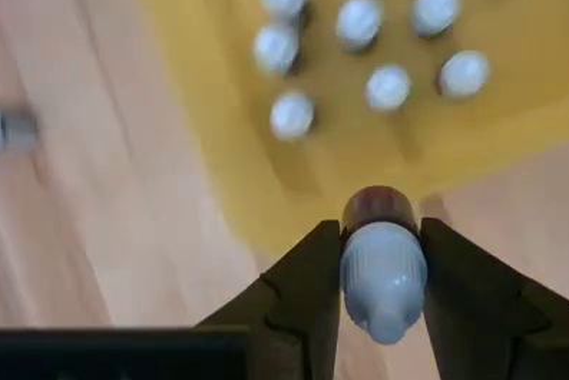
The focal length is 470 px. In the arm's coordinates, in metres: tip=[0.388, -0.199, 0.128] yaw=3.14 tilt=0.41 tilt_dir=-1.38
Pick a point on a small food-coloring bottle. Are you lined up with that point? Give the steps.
Small food-coloring bottle: pixel (381, 276)
Spot straight below the gripper: (384, 243)
Gap right in the picture ≈ -0.001 m
Gap up in the picture ≈ -0.002 m
Picture right, in the arm's axes = (cos(yaw), sin(yaw)) = (cos(3.14), sin(3.14)) = (-1.000, 0.002)
Picture up, in the arm's axes = (-sin(yaw), cos(yaw)) = (-0.002, -1.000)
Move = gap right * picture right + gap up * picture up = -0.001 * (-1.000, 0.002) + (-0.002) * (-0.002, -1.000) = (0.001, 0.002) m
New position = tip + move = (0.388, -0.199) + (0.001, 0.002) = (0.389, -0.197) m
Distance to move = sqrt(0.001^2 + 0.002^2) = 0.002 m
Lined up (within 0.02 m)? 0.002 < 0.02, so yes
